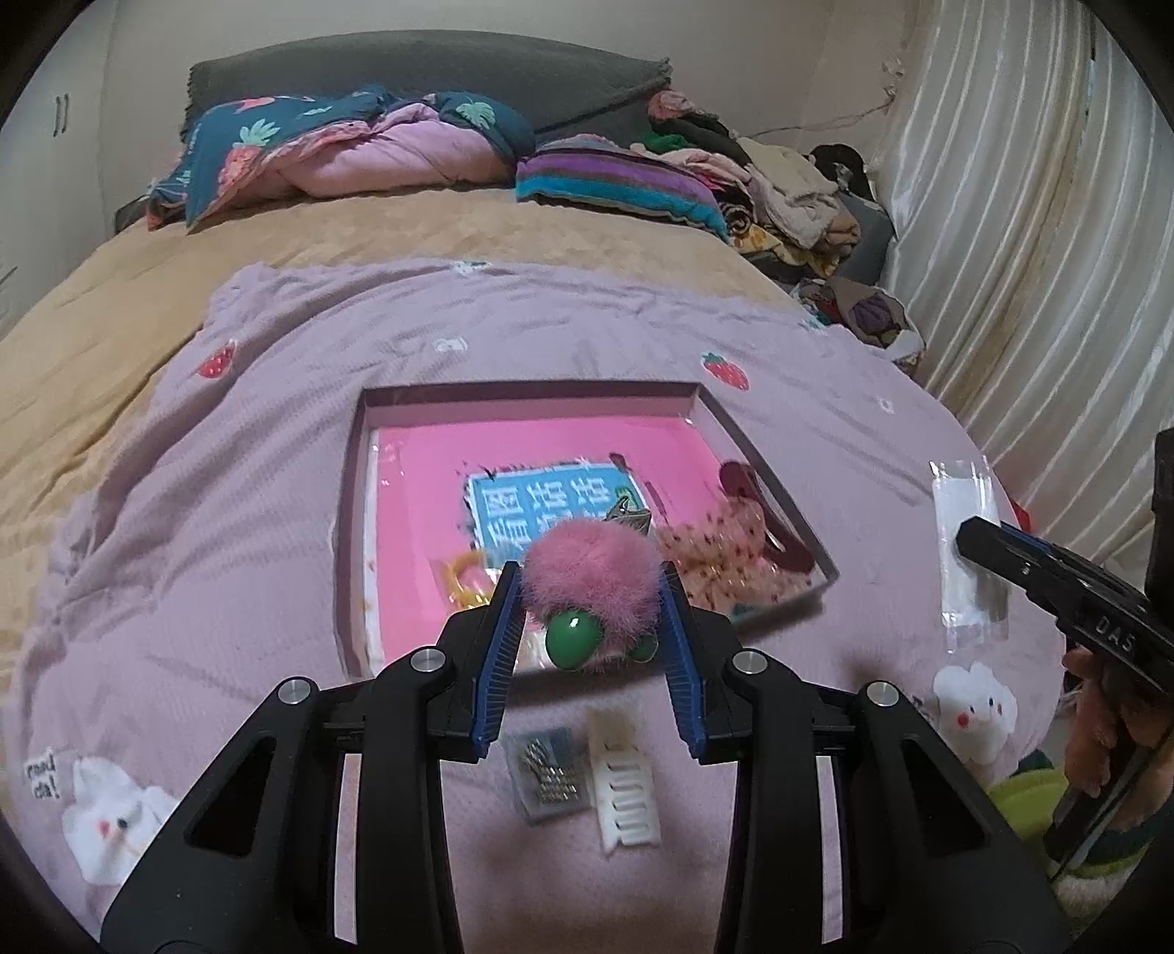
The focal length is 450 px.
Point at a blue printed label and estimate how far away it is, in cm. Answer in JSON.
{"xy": [547, 507], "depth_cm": 30.9}
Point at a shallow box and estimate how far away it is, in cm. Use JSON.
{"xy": [764, 470], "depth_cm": 34.5}
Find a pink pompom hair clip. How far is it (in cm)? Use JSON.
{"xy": [591, 577], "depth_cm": 9.9}
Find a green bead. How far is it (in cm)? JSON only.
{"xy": [574, 641], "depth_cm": 9.7}
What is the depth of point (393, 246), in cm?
64.0
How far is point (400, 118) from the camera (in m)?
0.871
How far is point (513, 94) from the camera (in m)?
1.366
